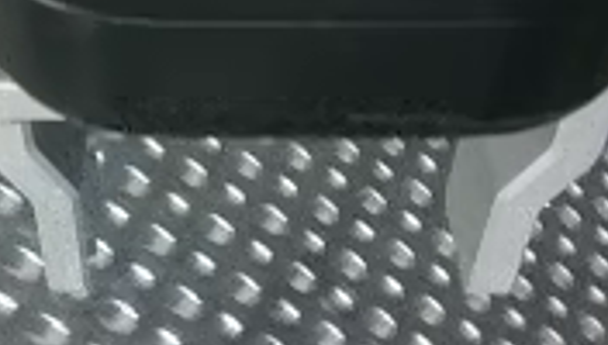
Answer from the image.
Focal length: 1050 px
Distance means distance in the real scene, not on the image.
Question: What distance is there between the spot at pixel column 416, row 267 and the spot at pixel column 433, row 170? No need to be exact.
Answer: Estimated: 43 mm.

Question: Depth reading at the spot at pixel column 8, row 212? No need to be exact.
Answer: 269 mm from the camera.

Question: Say how far the spot at pixel column 60, row 339 is from the spot at pixel column 595, row 298. No need to be exact.
Answer: It's about 193 mm.

Question: Camera distance of the spot at pixel column 215, row 239? No need to be exact.
Answer: 303 mm from the camera.

Question: What's the distance from my viewpoint to the spot at pixel column 595, row 298? No need to be exact.
Answer: The camera is 366 mm from the spot at pixel column 595, row 298.

Question: From where this photo was taken, how far away is the spot at pixel column 60, row 339? No need to be exact.
Answer: 256 mm from the camera.

